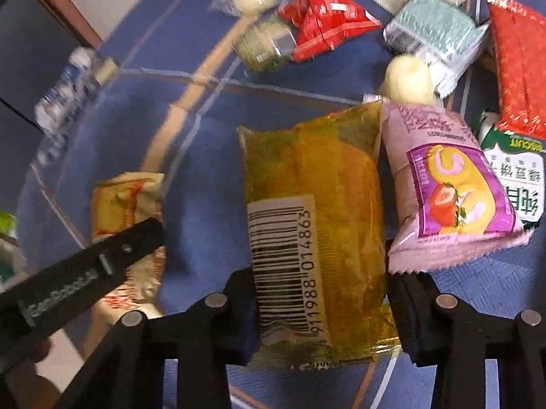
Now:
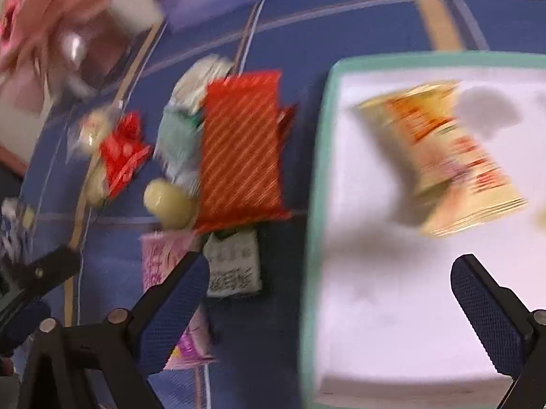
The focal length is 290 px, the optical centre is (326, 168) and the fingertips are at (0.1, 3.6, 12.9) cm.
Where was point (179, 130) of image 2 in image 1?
[455, 18]
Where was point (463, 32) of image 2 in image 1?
out of view
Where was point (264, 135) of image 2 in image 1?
out of view
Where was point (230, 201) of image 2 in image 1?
[541, 116]
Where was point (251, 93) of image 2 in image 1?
[535, 26]
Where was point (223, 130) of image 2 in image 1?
[517, 44]
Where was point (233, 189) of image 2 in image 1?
[542, 105]
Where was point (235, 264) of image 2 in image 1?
[521, 184]
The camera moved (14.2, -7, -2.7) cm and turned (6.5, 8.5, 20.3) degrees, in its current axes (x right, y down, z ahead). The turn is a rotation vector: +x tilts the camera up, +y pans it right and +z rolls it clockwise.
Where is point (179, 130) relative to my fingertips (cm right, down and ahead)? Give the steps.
Same point in image 1: (455, 18)
Lens distortion: too large to triangulate
Depth: about 21.4 cm
Right of the camera: about -12.0 cm
Down from the camera: about -3.1 cm
Offset = (right, down, depth) - fingertips = (-12.0, -3.1, 21.4) - (0.1, 3.6, 12.9) = (-12.1, -6.7, 8.5) cm
Would the fingertips close on that exact spot? no
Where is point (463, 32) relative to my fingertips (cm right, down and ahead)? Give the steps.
Same point in image 1: out of view, so can't triangulate
Depth: about 23.3 cm
Right of the camera: about 13.1 cm
Down from the camera: about -13.0 cm
Offset = (right, down, depth) - fingertips = (13.1, -13.0, 23.3) - (0.1, 3.6, 12.9) = (13.0, -16.6, 10.4) cm
Would the fingertips close on that exact spot? no
